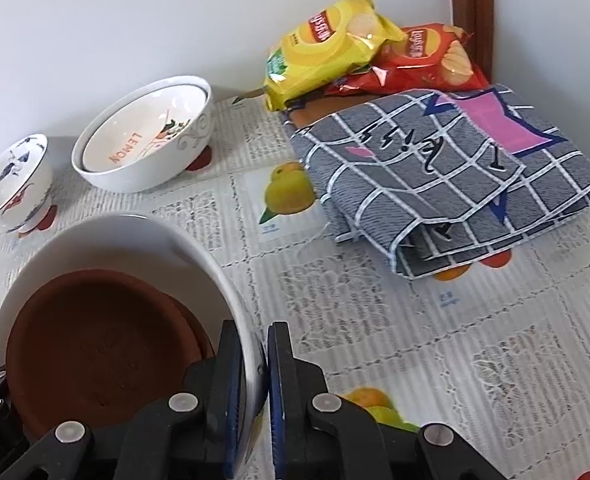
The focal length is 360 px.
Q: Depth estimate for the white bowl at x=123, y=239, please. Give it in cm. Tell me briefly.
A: The camera sees the white bowl at x=123, y=239 at a depth of 12.9 cm.
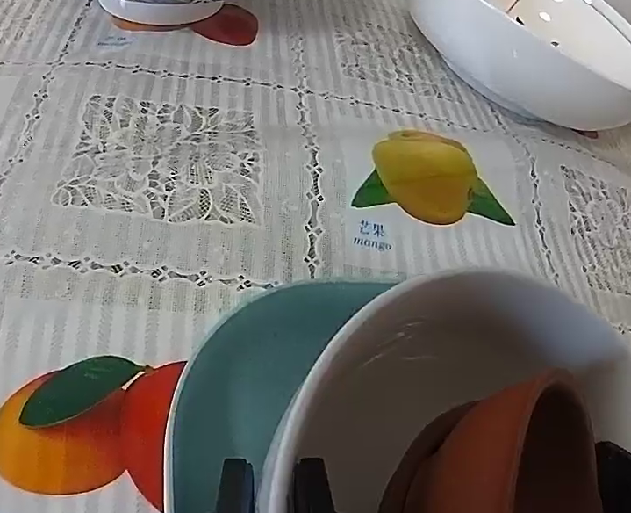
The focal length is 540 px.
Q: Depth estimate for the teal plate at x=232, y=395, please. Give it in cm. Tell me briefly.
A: The camera sees the teal plate at x=232, y=395 at a depth of 12.9 cm.
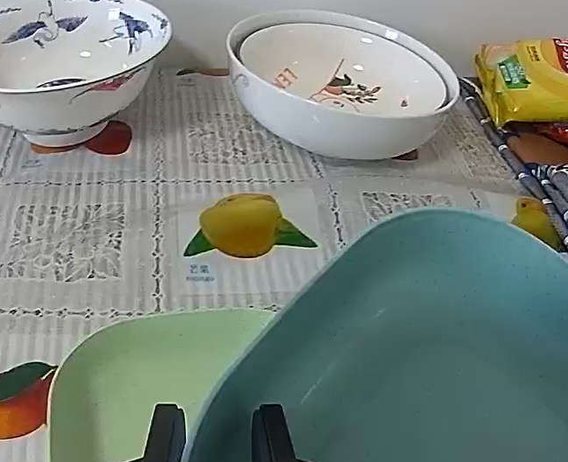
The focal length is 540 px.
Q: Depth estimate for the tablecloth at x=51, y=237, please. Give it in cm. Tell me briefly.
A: The camera sees the tablecloth at x=51, y=237 at a depth of 32.8 cm.
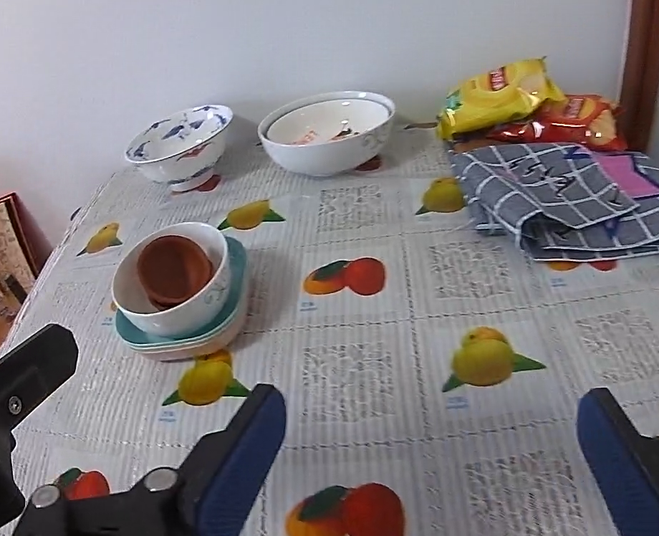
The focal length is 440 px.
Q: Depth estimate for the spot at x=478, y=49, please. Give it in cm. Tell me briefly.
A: The camera sees the spot at x=478, y=49 at a depth of 62.1 cm.
